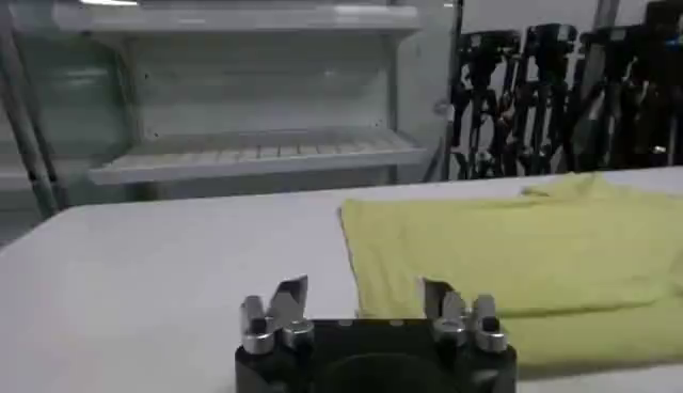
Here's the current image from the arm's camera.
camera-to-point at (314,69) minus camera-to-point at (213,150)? About 172 mm.
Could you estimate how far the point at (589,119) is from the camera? About 1375 mm.
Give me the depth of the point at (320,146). About 1097 mm.
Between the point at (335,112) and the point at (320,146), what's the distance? About 265 mm.
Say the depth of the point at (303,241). About 397 mm.
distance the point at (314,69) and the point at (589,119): About 1090 mm.
